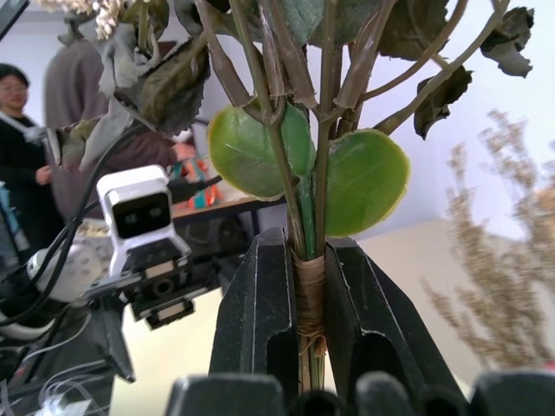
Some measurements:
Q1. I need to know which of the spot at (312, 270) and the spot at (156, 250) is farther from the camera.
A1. The spot at (156, 250).

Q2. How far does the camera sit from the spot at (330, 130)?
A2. Approximately 8.1 cm.

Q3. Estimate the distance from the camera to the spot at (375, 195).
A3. Approximately 7.8 cm.

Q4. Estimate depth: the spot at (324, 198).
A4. Approximately 8.0 cm.

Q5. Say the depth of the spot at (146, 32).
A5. Approximately 10.2 cm.

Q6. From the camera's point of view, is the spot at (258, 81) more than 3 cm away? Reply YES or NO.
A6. YES.

